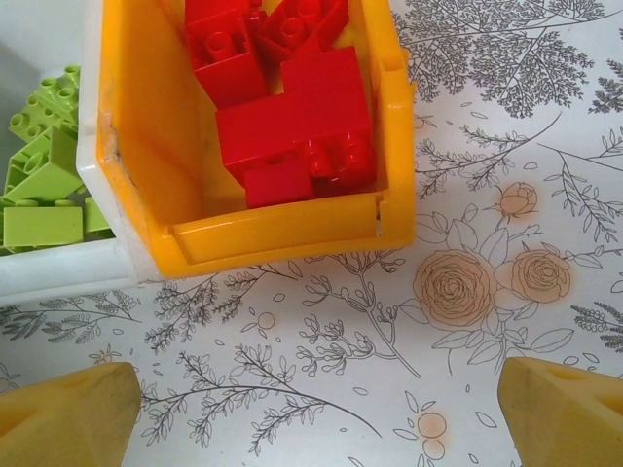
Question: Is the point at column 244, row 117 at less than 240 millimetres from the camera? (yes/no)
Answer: Yes.

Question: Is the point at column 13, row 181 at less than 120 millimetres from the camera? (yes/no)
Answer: No.

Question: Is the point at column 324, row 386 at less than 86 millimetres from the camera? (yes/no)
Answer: No.

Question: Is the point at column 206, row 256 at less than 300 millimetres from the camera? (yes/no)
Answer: Yes.

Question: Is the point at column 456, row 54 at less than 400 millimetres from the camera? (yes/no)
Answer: Yes.

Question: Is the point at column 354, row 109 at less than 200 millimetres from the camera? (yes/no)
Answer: Yes.

